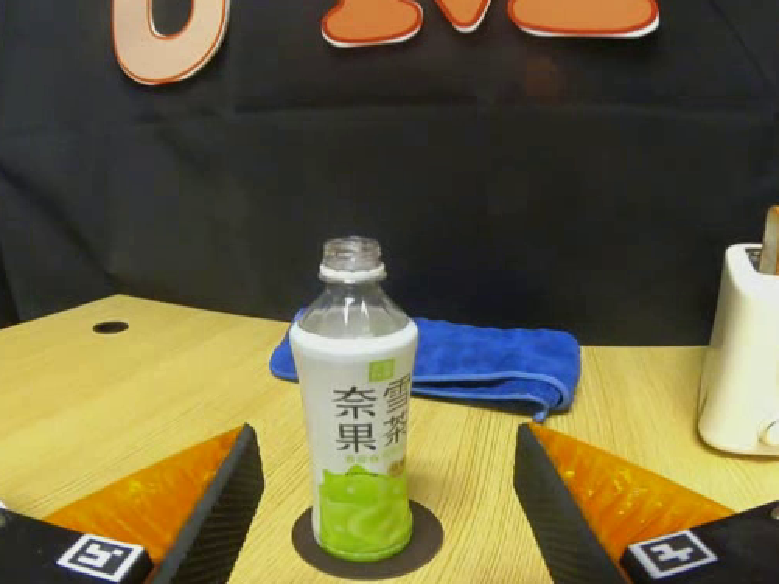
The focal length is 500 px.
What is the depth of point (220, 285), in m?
0.680
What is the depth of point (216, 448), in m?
0.124
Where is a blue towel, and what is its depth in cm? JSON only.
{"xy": [484, 365], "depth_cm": 43.3}
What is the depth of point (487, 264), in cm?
53.2
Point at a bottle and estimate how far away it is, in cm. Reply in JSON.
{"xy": [353, 337], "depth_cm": 20.0}
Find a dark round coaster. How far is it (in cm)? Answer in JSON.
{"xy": [359, 570], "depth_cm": 21.8}
